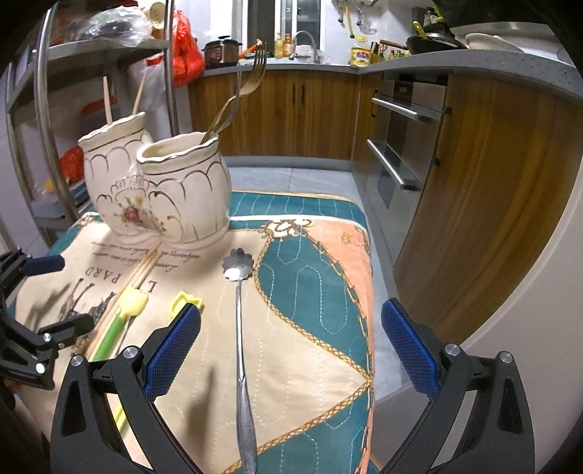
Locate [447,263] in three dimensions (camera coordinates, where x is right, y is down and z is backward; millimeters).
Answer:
(335, 49, -398)

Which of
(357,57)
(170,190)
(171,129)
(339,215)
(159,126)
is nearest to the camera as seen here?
(170,190)

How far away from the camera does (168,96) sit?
24.66 inches

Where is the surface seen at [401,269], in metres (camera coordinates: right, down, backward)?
(0.350, 0.091, -0.655)

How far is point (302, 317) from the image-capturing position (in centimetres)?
15.4

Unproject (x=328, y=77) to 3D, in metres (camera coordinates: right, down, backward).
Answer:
(0.234, -1.056, -1.163)

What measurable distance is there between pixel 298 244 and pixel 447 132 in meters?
0.459

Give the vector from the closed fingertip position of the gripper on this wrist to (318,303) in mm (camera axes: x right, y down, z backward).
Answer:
(19, 11, -34)

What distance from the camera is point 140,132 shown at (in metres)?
0.168

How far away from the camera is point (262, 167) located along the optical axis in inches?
64.52

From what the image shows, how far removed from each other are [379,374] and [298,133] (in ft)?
4.826

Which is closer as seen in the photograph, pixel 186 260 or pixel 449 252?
pixel 186 260

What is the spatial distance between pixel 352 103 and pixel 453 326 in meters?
1.430

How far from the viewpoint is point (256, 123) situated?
4.627ft

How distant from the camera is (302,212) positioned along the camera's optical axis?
0.249 metres

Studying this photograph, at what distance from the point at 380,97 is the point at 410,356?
3.563 ft

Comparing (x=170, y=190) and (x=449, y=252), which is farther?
(x=449, y=252)

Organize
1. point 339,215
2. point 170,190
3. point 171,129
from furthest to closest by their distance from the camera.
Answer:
point 171,129
point 339,215
point 170,190

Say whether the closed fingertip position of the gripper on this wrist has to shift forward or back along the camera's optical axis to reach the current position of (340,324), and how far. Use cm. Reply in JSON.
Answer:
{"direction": "forward", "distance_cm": 2.0}

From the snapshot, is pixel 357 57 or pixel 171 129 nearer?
pixel 171 129

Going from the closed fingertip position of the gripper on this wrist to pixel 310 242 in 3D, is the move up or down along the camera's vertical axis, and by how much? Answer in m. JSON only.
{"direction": "up", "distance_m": 0.035}

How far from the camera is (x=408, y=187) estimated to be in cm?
58.4

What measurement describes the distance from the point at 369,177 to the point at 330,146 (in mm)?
537

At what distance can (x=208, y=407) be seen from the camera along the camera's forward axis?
0.100 meters

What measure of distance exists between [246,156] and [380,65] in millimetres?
1168

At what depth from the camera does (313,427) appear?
0.093m

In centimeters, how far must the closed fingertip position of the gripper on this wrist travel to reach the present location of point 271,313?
3.6
